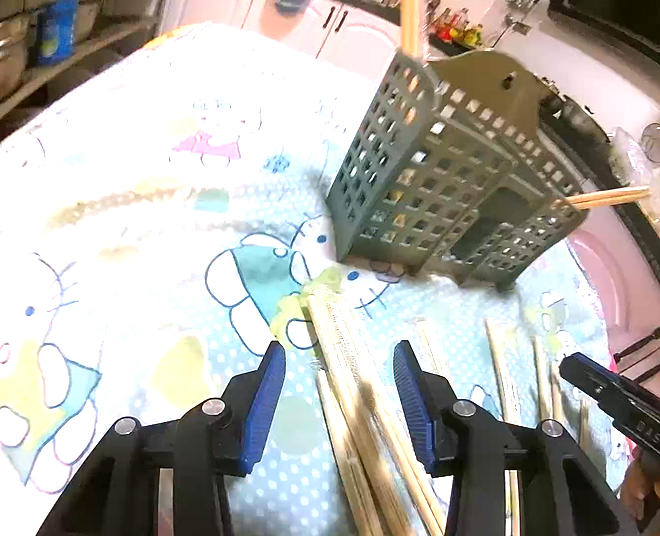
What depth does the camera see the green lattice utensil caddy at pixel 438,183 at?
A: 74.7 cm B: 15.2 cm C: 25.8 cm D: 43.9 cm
B: 15.2 cm
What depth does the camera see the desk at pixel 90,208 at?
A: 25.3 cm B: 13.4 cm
B: 13.4 cm
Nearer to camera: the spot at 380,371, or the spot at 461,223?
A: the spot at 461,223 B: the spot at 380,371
B: the spot at 380,371
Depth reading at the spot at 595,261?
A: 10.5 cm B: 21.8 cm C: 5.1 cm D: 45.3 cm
D: 45.3 cm
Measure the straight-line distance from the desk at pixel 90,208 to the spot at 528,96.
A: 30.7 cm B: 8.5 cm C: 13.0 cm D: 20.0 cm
A: 30.7 cm
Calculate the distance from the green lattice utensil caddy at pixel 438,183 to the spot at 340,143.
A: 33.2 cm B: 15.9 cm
B: 15.9 cm
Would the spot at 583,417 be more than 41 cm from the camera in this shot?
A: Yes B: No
B: No
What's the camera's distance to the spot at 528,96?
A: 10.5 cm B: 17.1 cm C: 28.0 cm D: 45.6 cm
B: 17.1 cm
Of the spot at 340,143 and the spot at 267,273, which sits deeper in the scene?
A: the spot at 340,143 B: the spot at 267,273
A: the spot at 340,143
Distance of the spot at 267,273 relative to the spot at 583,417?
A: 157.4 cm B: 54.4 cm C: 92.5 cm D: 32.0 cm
D: 32.0 cm
